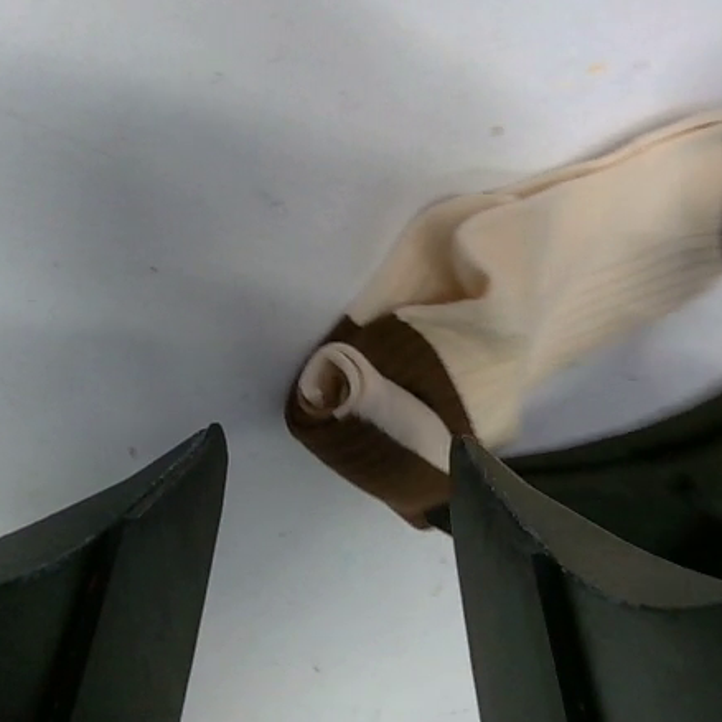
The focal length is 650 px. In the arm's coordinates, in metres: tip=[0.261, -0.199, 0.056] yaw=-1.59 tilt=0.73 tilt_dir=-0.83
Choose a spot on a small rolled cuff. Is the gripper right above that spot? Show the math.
Small rolled cuff: pixel (337, 383)
Where the gripper would land: (255, 378)
Error right in the picture ≈ 0.016 m
Error up in the picture ≈ 0.001 m
Picture right, in the arm's axes = (cos(yaw), sin(yaw)) = (cos(-1.59), sin(-1.59)) = (-0.019, -1.000)
Picture up, in the arm's axes = (-sin(yaw), cos(yaw)) = (1.000, -0.019)
Move = error right · picture right + error up · picture up = 0.016 · (-0.019, -1.000) + 0.001 · (1.000, -0.019) = (0.001, -0.016) m
Target = tip + move = (0.261, -0.199) + (0.001, -0.016) = (0.262, -0.215) m
Length of the move = √(0.001² + (-0.016)²) = 0.016 m
Lined up (within 0.02 m)? 0.016 < 0.02, so yes
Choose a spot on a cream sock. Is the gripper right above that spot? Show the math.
Cream sock: pixel (544, 284)
Where the gripper would land: (255, 378)
Error right in the picture ≈ 0.098 m
Error up in the picture ≈ 0.017 m
Picture right, in the arm's axes = (cos(yaw), sin(yaw)) = (cos(-1.59), sin(-1.59)) = (-0.019, -1.000)
Picture up, in the arm's axes = (-sin(yaw), cos(yaw)) = (1.000, -0.019)
Move = error right · picture right + error up · picture up = 0.098 · (-0.019, -1.000) + 0.017 · (1.000, -0.019) = (0.015, -0.098) m
Target = tip + move = (0.261, -0.199) + (0.015, -0.098) = (0.276, -0.297) m
Length of the move = √(0.015² + (-0.098)²) = 0.099 m
Lined up (within 0.02 m)? 0.099 ≥ 0.02, so no
